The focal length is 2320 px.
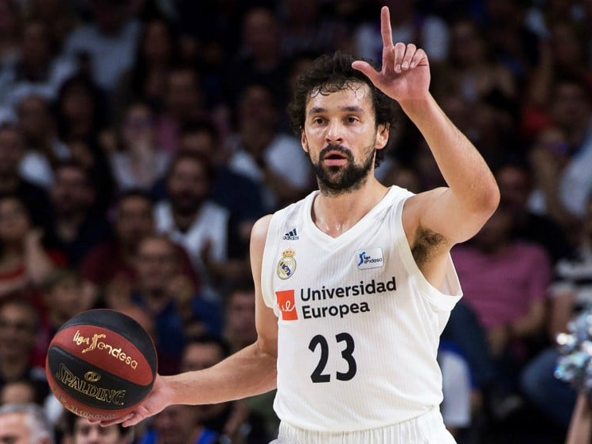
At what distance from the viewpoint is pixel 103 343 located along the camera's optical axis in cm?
946

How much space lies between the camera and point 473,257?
58.4ft

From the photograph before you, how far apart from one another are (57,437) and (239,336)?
1667mm

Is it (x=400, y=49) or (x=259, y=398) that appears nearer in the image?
(x=400, y=49)

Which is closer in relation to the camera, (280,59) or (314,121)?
(314,121)

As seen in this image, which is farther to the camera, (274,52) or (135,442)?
(274,52)

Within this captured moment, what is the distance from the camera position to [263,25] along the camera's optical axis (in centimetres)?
2153

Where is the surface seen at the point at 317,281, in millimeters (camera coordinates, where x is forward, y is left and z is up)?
(9250, -87, -237)

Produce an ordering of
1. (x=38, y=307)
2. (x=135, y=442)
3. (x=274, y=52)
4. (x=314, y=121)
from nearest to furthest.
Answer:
1. (x=314, y=121)
2. (x=135, y=442)
3. (x=38, y=307)
4. (x=274, y=52)

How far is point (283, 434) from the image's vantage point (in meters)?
9.48

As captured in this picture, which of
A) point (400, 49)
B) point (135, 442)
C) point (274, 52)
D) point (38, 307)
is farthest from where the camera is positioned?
point (274, 52)

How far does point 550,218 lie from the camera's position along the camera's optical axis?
18.3m

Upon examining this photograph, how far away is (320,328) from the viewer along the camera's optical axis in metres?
9.17

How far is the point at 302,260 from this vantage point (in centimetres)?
945

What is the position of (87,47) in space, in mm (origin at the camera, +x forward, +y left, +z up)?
(22855, 2054, 1724)

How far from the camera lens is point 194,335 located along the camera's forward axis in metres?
16.1

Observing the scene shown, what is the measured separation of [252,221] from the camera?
1876 cm

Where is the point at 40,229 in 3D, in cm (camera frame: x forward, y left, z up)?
(1893, 209, -6)

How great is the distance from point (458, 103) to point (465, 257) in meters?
1.94

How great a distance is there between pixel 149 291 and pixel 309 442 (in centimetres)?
840

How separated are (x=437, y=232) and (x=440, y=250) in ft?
0.49

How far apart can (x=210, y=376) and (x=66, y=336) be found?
2.61 feet

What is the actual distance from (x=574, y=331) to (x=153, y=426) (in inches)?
126
